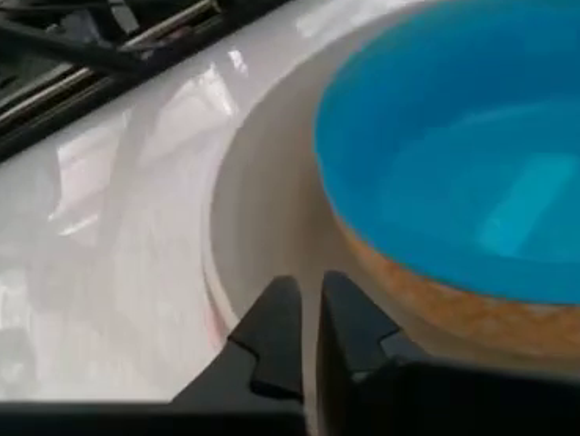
The range from the camera to point [172, 380] is 28 centimetres.
The range from the camera to point [40, 68] is 56 centimetres.
The range from the camera to point [73, 117] is 58 centimetres.
The range from the camera to point [55, 151] is 56 centimetres.
